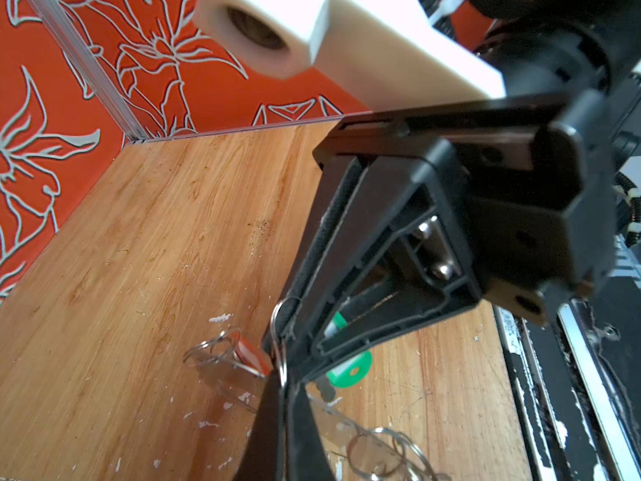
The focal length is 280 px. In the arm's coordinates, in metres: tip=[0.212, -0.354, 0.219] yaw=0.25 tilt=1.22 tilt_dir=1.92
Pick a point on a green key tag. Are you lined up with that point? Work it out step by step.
Green key tag: at (345, 376)
Spot straight below the gripper: (346, 451)
Offset right in the picture ≈ 0.019 m
Offset up in the picture ≈ 0.010 m
Picture right, in the arm's axes = (cos(yaw), sin(yaw)) = (cos(0.25), sin(0.25)) = (0.969, 0.247)
Picture up, in the arm's axes = (-sin(yaw), cos(yaw)) = (-0.247, 0.969)
Move = offset right * picture right + offset up * picture up = 0.019 * (0.969, 0.247) + 0.010 * (-0.247, 0.969) = (0.016, 0.014) m
Target = tip + move = (0.212, -0.354) + (0.016, 0.014) = (0.228, -0.340) m
Length of the move = sqrt(0.016^2 + 0.014^2) = 0.021 m
Lined up (within 0.02 m)? 0.021 >= 0.02, so no
